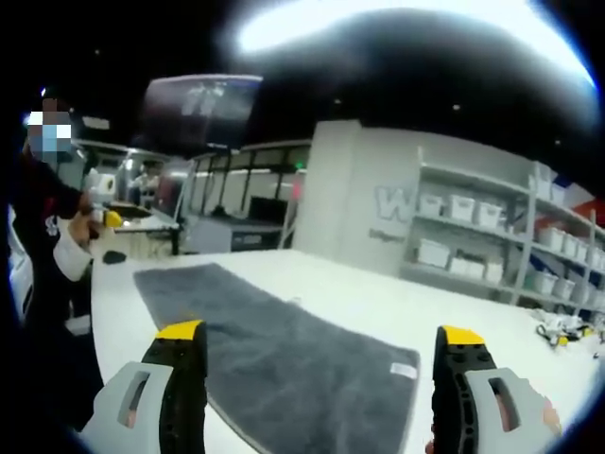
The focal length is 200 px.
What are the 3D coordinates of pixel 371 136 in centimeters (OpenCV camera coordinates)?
(93.7, -163.7, 293.0)

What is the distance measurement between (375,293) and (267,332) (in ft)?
1.70

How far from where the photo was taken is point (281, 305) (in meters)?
0.50

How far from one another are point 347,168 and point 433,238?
1.75 m

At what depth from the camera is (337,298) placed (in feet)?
2.11

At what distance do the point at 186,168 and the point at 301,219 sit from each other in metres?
2.80

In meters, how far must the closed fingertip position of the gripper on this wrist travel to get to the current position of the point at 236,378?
0.21

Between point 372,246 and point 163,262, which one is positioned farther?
point 372,246

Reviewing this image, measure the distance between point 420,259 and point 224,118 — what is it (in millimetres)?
2620

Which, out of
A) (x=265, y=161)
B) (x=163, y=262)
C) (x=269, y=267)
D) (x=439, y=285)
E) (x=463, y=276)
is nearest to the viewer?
(x=163, y=262)

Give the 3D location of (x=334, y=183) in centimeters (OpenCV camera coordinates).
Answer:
(30.7, -83.7, 315.2)

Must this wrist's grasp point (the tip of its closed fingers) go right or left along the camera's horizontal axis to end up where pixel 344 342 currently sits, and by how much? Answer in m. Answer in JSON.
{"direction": "right", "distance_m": 0.051}

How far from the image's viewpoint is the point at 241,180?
4.60 m

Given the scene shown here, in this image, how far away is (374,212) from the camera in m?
3.05

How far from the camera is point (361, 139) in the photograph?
9.832ft

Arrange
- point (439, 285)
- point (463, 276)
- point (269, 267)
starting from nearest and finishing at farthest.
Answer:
point (269, 267) < point (463, 276) < point (439, 285)

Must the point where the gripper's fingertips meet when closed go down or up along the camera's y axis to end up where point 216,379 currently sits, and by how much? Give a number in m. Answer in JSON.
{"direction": "down", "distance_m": 0.148}

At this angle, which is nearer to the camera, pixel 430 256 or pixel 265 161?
pixel 430 256

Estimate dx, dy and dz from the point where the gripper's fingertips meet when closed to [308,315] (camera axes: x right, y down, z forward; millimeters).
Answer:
(-28, 146, 352)

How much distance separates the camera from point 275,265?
903 millimetres

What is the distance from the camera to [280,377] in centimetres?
24.6

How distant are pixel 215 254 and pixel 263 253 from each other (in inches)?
11.72

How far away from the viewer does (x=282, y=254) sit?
115.3cm

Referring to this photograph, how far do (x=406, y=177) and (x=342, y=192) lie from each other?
1.08 meters

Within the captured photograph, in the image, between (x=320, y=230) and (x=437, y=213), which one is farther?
(x=320, y=230)

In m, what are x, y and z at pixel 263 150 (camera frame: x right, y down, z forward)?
(-1.227, -2.014, 4.338)

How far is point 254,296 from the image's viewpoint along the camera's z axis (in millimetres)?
523
